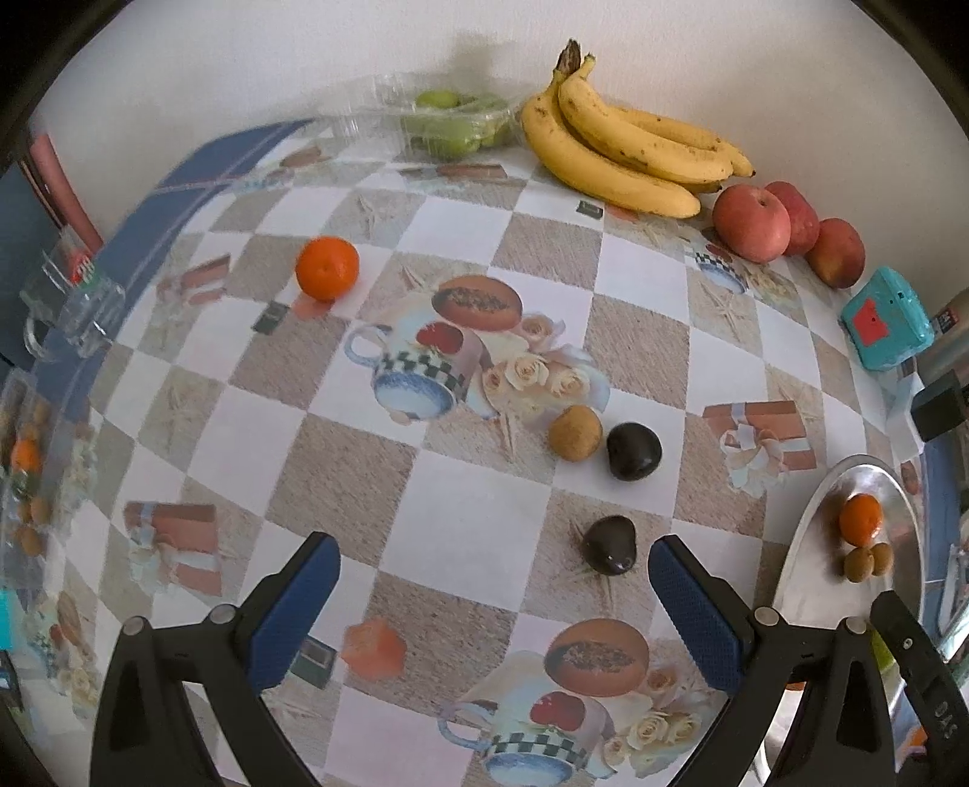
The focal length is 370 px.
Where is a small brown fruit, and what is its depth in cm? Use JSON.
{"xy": [576, 430], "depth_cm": 16.5}
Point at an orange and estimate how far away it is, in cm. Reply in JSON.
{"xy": [327, 266], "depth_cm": 18.5}
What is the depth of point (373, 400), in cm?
18.8
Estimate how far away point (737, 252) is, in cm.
24.5
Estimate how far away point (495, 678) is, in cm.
14.1
